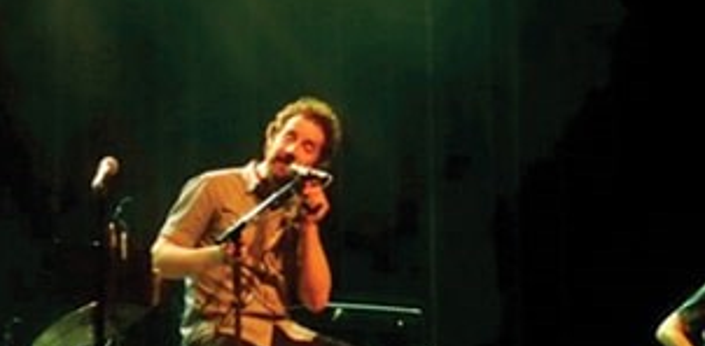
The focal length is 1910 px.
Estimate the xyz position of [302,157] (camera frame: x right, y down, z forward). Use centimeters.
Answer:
(-20, -6, 747)

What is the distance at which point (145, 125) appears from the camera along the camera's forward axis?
9.98 m

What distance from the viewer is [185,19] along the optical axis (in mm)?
10162

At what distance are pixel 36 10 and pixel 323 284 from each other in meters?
3.13

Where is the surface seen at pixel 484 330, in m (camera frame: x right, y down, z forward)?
(0.73, 0.88, 10.73)

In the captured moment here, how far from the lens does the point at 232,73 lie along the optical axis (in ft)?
33.6

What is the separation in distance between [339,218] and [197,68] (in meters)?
1.11

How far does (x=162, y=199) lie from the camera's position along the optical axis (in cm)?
994

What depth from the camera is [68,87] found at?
9874 millimetres

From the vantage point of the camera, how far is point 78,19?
32.6ft

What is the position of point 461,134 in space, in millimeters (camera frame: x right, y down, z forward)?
(606, -216, 10755)

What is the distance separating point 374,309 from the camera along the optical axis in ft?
29.7

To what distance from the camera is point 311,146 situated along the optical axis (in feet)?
24.6

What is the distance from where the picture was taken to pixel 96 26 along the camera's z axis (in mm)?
9952

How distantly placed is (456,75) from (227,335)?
388 centimetres

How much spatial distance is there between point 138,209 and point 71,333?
2078 mm
